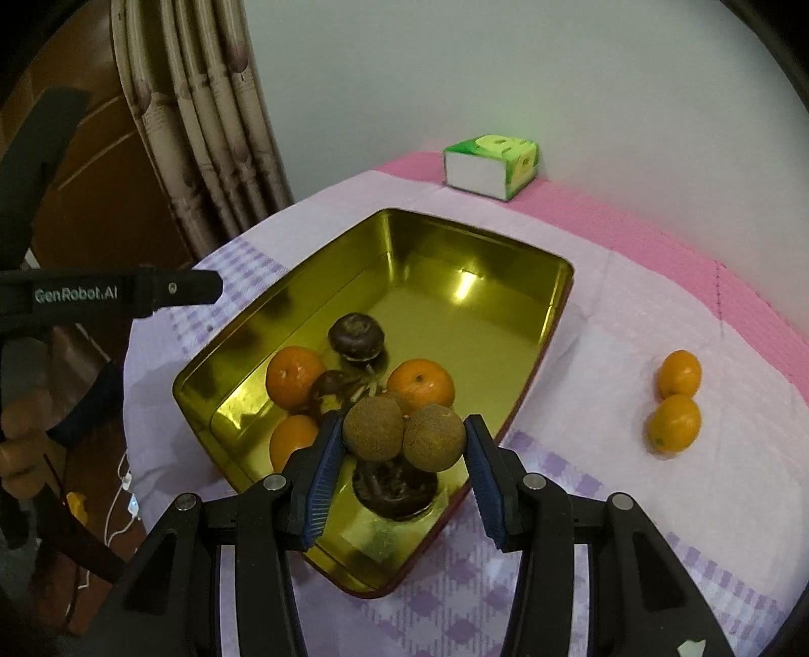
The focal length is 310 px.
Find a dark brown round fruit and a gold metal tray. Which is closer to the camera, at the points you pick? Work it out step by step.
Dark brown round fruit: at (434, 443), depth ≈ 10.3 cm
Gold metal tray: at (461, 297), depth ≈ 24.5 cm
Depths: 10.3 < 24.5
Answer: dark brown round fruit
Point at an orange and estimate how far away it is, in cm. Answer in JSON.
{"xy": [293, 368], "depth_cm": 17.6}
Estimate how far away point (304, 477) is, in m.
0.079
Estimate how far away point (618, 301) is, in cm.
22.8
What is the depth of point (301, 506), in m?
0.069
